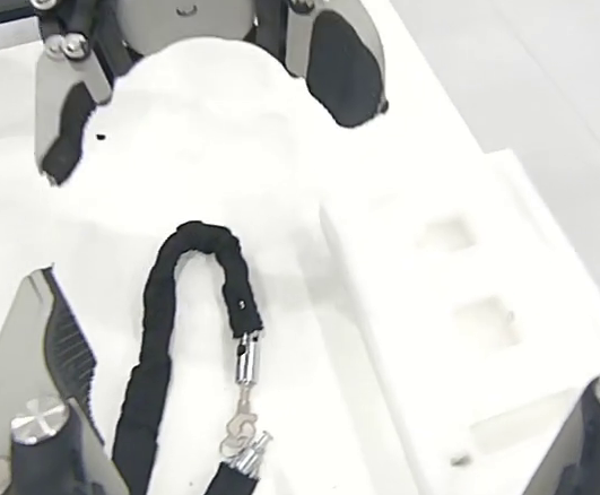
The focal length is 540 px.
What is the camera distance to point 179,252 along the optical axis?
51.6 centimetres

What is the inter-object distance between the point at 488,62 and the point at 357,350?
4.015ft

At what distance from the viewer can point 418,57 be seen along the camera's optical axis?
2.093 feet

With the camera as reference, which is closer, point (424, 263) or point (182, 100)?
point (424, 263)

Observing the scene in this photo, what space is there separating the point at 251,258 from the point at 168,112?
8.43 inches

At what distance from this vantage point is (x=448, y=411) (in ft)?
1.365

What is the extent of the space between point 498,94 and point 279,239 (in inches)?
42.46

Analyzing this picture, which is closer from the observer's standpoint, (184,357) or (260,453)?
(260,453)

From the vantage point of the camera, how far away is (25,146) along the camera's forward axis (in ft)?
1.992

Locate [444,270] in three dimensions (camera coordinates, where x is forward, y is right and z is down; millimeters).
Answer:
(475, 126, 20)

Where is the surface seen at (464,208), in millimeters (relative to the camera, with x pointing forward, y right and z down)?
(504, 154, -38)

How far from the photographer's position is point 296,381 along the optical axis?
46.9 centimetres

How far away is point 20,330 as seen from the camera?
0.106 m

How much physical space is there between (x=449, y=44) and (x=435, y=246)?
1.174 m

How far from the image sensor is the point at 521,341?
1.449 feet

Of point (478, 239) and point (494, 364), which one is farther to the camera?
point (478, 239)

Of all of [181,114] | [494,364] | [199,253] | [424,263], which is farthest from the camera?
[181,114]

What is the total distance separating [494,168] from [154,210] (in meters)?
0.343

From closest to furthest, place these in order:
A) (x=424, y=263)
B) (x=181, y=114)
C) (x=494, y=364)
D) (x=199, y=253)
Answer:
(x=494, y=364) → (x=424, y=263) → (x=199, y=253) → (x=181, y=114)

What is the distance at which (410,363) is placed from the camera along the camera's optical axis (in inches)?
17.07

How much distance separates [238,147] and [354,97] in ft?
1.287

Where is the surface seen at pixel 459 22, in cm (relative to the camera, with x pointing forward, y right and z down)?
(151.4, 45.3, -66.0)

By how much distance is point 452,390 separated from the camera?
425 millimetres
